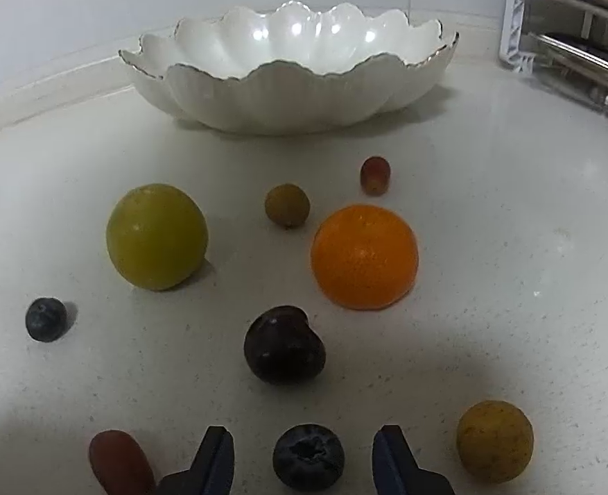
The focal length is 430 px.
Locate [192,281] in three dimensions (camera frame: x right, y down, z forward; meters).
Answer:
(-0.054, 0.015, 0.200)

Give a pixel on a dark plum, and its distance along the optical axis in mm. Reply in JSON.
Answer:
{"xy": [285, 345], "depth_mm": 143}

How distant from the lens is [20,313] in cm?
19.1

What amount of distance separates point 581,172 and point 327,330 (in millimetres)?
254

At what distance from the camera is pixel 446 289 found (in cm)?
19.0

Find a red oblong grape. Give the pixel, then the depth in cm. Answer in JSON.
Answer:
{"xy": [120, 466], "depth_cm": 11.6}

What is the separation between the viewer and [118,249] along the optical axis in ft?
0.587

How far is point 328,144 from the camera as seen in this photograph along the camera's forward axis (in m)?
0.305

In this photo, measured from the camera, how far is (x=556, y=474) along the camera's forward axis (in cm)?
11.8

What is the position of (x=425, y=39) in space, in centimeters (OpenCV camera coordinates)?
(11.3, -20.1, 36.3)

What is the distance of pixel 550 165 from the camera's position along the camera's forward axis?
11.31 inches

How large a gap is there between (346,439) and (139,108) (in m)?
0.385

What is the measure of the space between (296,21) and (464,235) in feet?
1.155

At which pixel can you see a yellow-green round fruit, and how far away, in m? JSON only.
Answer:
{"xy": [157, 235], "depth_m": 0.176}

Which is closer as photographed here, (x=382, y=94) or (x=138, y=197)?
(x=138, y=197)

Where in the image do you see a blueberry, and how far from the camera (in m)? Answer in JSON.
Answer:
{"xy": [309, 457], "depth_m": 0.118}

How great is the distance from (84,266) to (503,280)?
0.221 meters

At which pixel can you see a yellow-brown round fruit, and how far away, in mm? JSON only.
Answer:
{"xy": [495, 442], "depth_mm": 112}

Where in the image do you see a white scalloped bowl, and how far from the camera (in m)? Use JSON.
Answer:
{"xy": [290, 105], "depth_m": 0.263}

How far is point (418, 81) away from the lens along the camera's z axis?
0.915 ft

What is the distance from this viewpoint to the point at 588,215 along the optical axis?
0.238 meters

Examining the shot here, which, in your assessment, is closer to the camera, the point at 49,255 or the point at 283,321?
the point at 283,321

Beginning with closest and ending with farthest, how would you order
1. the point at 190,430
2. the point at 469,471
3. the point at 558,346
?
the point at 469,471, the point at 190,430, the point at 558,346
